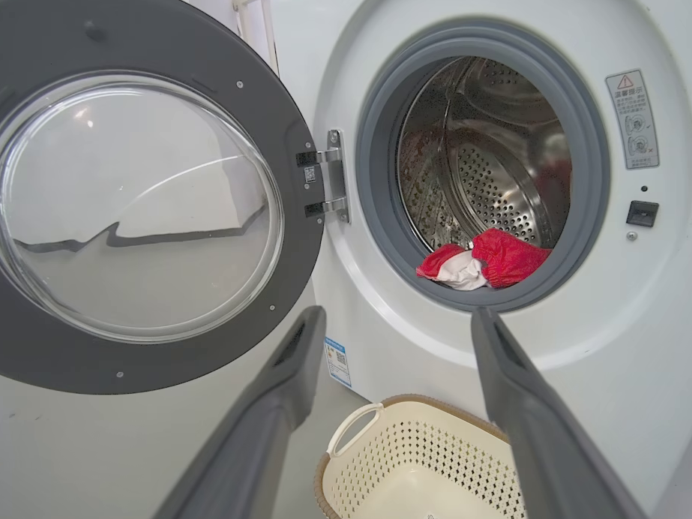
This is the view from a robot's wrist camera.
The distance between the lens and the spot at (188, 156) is 425mm.
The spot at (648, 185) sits 284mm from the camera.
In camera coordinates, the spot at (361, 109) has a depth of 486mm.
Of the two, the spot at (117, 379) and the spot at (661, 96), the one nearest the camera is the spot at (661, 96).
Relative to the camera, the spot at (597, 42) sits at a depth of 274mm.
